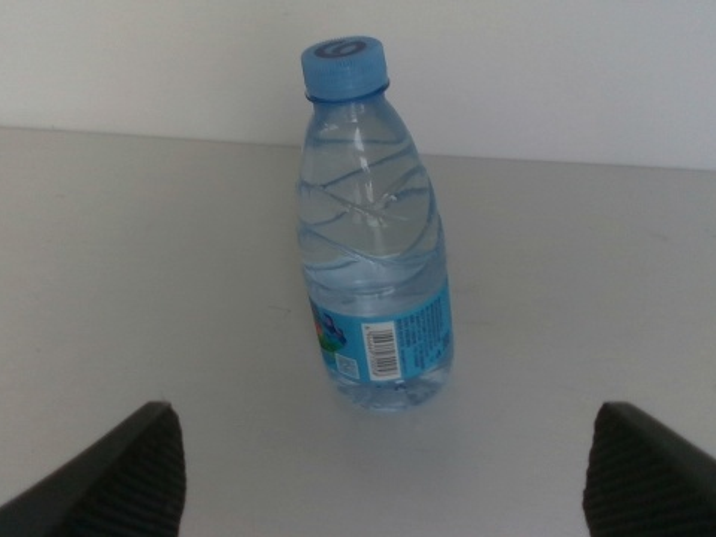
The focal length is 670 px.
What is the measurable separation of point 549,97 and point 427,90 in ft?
0.291

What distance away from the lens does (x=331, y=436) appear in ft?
1.023

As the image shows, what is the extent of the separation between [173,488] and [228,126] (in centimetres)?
51.7

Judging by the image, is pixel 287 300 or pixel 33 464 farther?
pixel 287 300

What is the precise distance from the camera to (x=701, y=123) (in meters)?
0.448

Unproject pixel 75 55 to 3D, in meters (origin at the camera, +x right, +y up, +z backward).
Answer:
(-0.256, 0.193, -0.613)

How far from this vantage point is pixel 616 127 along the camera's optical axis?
0.470 metres

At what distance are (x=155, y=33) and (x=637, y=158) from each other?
1.295 feet

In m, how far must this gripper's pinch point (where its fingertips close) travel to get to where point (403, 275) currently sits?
0.158

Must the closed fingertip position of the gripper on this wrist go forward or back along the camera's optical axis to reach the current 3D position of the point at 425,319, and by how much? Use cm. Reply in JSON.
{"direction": "forward", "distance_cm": 17.3}

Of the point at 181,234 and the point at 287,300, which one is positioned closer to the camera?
the point at 287,300

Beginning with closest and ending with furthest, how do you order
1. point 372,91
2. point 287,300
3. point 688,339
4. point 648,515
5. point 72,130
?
point 648,515
point 372,91
point 688,339
point 287,300
point 72,130

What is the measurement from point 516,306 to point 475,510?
0.133 meters

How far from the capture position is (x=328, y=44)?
0.262 meters

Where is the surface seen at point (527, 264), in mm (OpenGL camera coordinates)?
(100, 2, -402)

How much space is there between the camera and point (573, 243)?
41.4cm

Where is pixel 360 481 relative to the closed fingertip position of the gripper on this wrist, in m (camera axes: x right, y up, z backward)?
(-0.005, -0.059, -0.170)

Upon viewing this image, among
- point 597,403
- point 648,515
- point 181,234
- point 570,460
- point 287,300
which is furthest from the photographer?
point 181,234

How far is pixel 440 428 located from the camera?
1.006 feet

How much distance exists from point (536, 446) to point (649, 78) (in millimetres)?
275

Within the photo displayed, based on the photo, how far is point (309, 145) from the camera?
265mm

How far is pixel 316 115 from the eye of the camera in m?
0.257

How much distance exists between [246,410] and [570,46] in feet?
1.030

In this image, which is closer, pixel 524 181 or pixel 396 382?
pixel 396 382

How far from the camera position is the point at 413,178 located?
26.6 centimetres

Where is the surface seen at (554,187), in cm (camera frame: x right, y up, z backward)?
(13.7, 5.7, -47.4)

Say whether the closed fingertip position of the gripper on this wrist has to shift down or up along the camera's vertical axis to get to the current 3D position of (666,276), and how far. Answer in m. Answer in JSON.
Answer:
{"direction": "up", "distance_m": 0.027}
